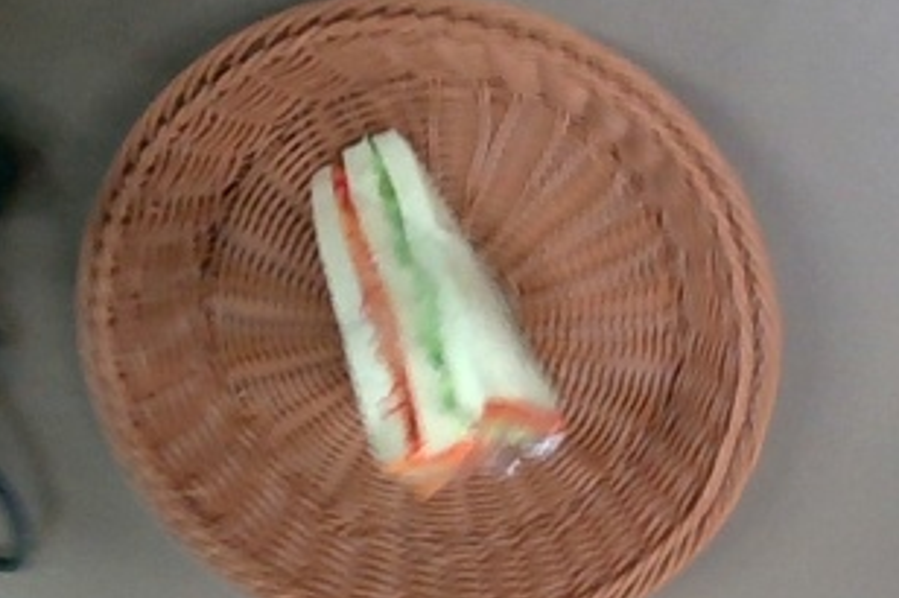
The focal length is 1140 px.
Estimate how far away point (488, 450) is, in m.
0.418
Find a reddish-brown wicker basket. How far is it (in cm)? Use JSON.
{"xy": [591, 191], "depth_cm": 49.1}
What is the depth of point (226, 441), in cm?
52.4
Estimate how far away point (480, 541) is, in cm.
53.1
